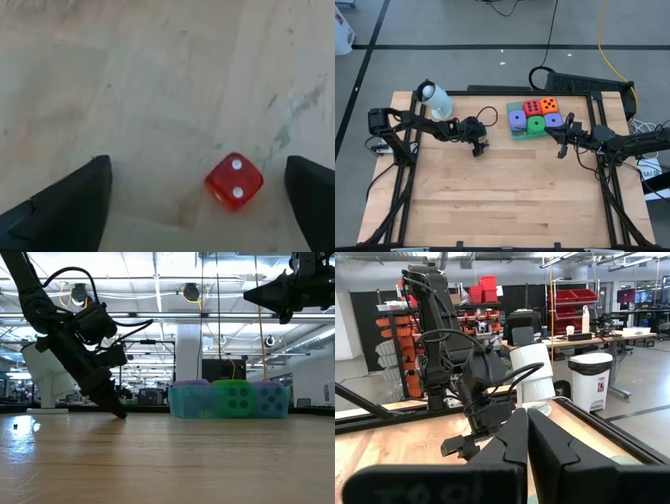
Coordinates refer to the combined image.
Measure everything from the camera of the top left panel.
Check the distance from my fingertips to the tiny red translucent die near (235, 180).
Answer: 0.7 inches
